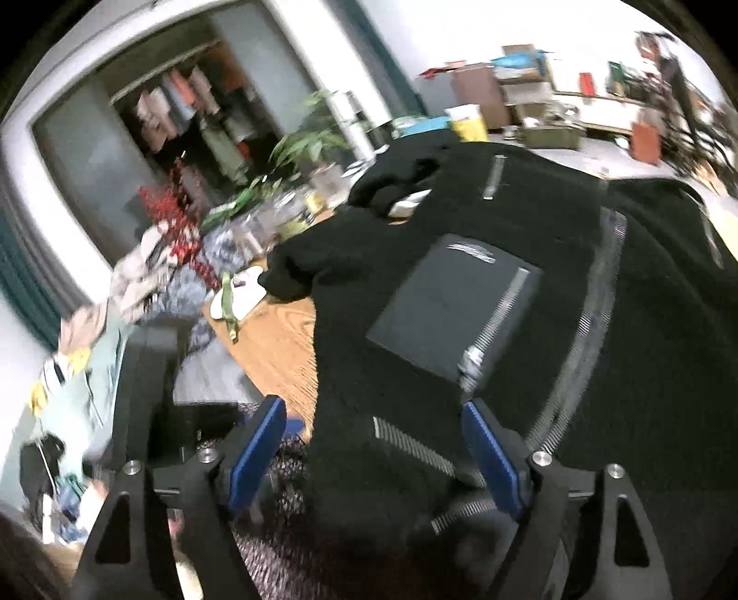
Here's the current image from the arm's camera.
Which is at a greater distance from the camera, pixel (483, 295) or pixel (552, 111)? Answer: pixel (552, 111)
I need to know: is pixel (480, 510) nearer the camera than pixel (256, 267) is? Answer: yep
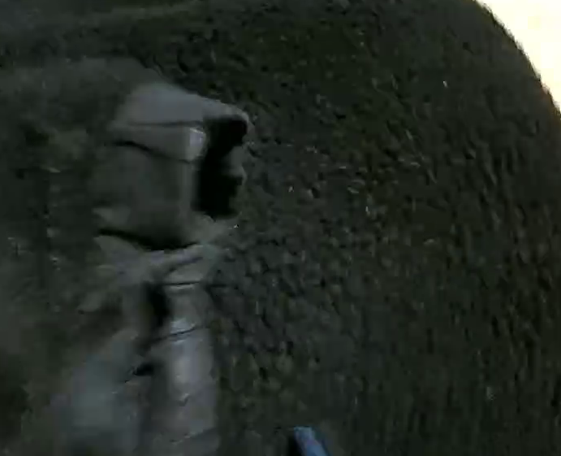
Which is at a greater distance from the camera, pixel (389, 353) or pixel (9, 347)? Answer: pixel (389, 353)
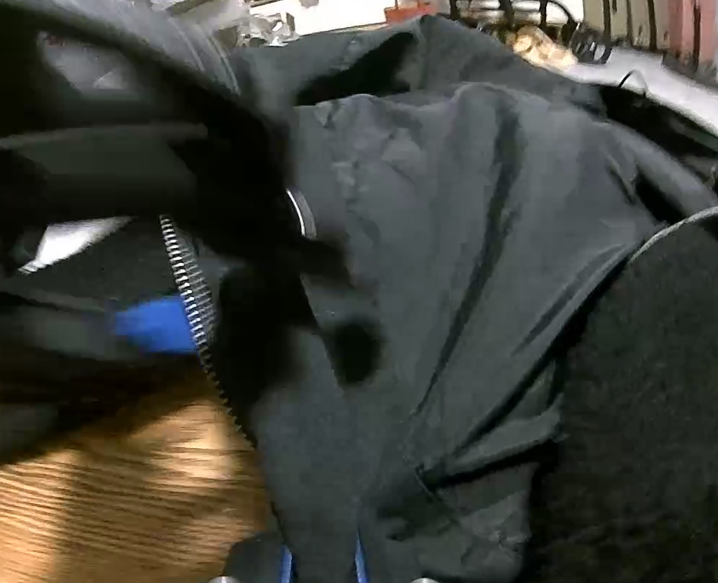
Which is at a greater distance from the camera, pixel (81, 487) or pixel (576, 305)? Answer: pixel (81, 487)
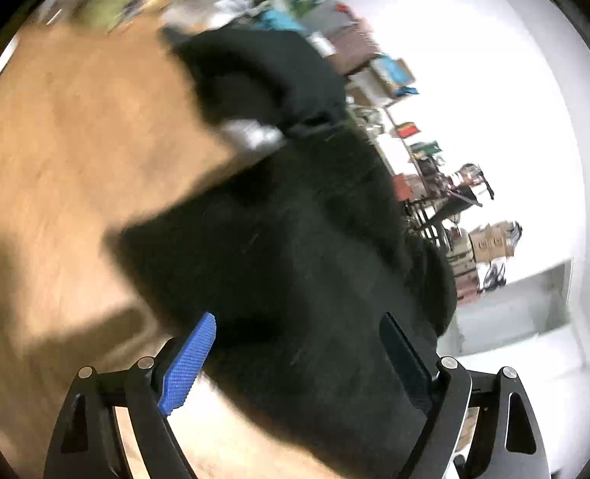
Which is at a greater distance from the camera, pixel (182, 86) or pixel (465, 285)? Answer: pixel (465, 285)
